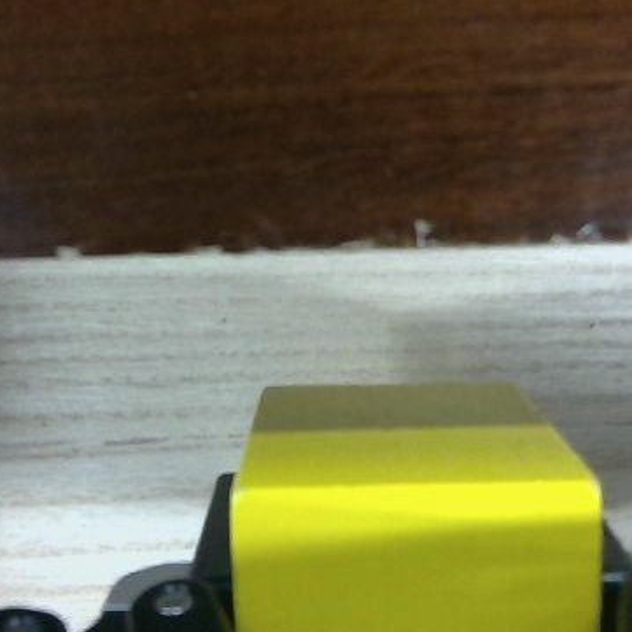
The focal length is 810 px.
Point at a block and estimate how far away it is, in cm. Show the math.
Pixel: (403, 512)
Edge pixels: (231, 511), (601, 511)
Span in the image = 601 − 231 = 370 px
Real span ≈ 5.1 cm
Depth = focal length × real span ÷ span in the image = 810 × 5.1 ÷ 370 = 11.2 cm
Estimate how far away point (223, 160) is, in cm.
10.5
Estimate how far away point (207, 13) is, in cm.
10.4
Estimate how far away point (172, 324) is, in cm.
19.3
